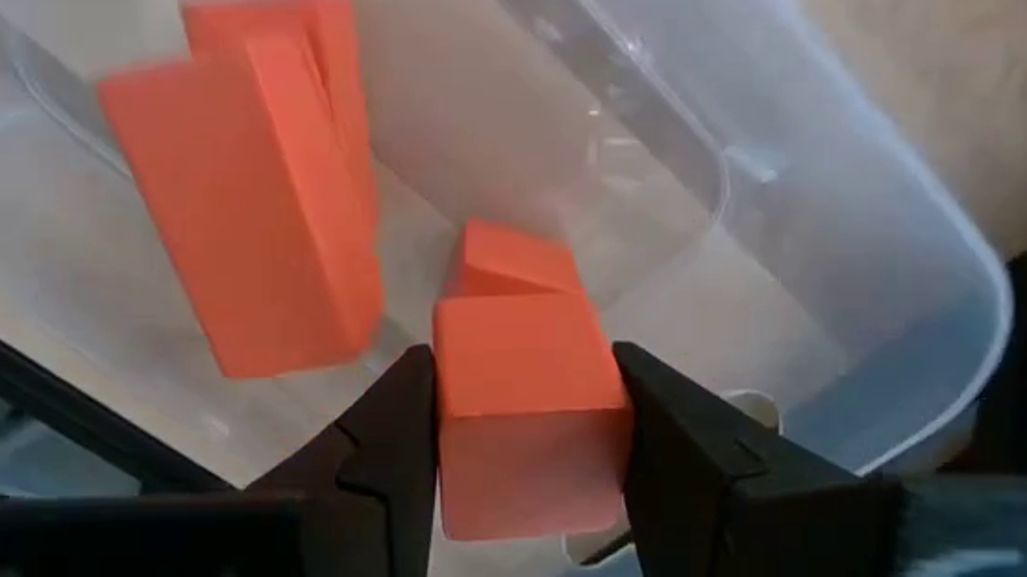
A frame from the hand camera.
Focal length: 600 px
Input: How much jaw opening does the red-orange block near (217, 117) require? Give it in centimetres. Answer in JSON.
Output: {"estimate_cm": 3.5}
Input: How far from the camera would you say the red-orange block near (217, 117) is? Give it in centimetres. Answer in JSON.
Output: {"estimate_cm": 9.8}
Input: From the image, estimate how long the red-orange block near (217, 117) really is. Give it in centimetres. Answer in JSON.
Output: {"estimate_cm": 5.9}
